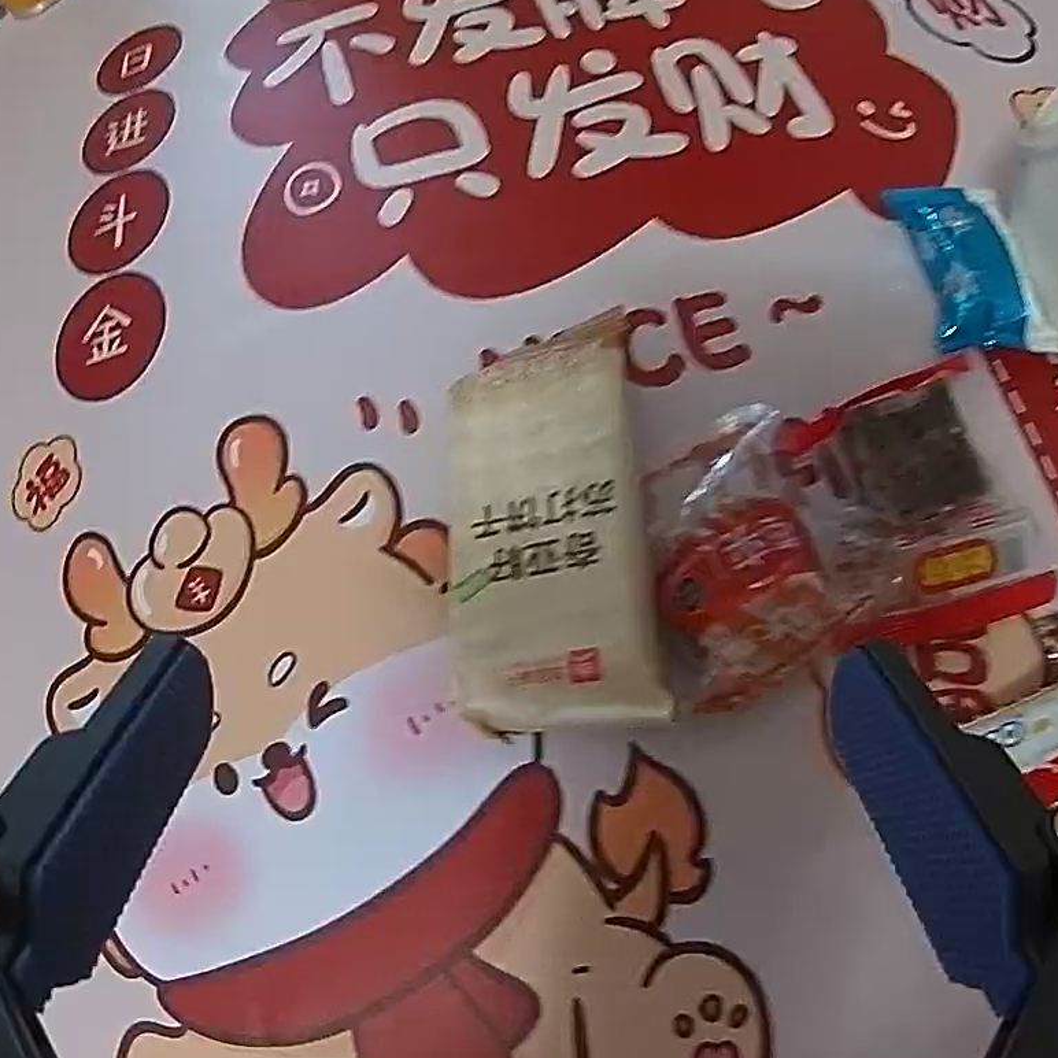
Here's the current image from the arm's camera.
The brown cracker packet seen at column 551, row 602 less wide than 1.3 inches? -> Nope
